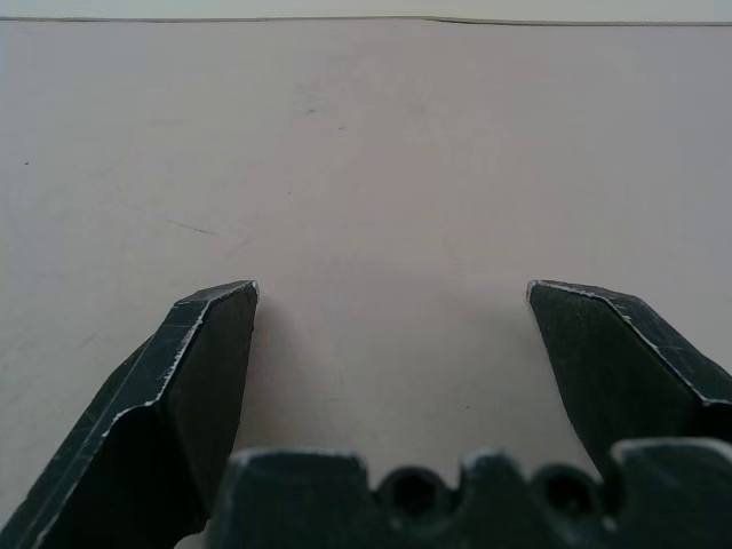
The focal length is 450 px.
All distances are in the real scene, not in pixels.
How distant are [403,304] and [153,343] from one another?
0.061 meters

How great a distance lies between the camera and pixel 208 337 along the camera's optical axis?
7.0 cm

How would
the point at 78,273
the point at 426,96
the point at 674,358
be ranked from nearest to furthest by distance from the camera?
the point at 674,358, the point at 78,273, the point at 426,96

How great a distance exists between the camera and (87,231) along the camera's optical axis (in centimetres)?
12.8

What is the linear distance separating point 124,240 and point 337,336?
6.8cm

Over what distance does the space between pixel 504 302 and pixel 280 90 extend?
0.124 m

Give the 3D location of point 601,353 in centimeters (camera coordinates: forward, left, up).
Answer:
(7.4, -3.9, -1.3)

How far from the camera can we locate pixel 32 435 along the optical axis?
88 mm

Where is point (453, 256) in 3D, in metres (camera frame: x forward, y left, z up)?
(0.119, -0.025, 0.004)

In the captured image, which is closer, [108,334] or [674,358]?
[674,358]

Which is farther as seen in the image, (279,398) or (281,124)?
(281,124)

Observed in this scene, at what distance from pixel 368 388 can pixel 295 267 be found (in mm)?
38

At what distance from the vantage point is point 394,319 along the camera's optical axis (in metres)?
0.108

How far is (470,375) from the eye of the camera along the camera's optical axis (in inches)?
3.89

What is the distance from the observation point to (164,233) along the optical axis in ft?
0.416

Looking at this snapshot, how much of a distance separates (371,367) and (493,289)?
3.7cm

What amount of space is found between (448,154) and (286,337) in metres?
0.084

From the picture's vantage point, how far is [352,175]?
14.3 centimetres

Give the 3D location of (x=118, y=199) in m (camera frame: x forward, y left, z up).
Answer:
(0.137, 0.074, 0.023)

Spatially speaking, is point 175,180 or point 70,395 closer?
point 70,395

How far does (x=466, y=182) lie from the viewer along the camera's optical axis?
139 mm

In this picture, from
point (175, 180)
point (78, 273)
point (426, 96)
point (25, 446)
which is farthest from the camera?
point (426, 96)

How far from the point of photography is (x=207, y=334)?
70 mm
